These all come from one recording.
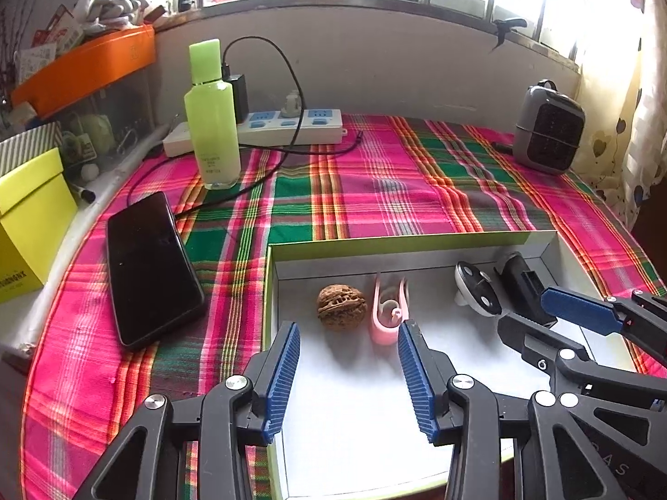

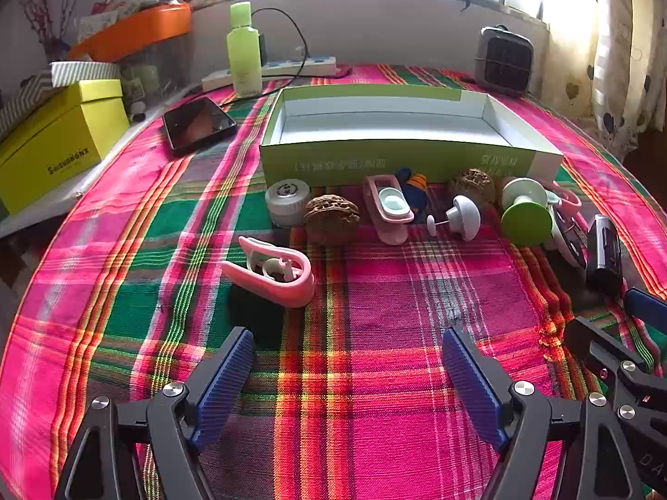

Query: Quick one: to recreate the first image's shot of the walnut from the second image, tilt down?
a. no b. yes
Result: a.
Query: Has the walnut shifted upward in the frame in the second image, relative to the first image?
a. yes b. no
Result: a.
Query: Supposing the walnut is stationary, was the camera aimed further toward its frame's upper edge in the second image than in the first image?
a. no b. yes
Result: a.
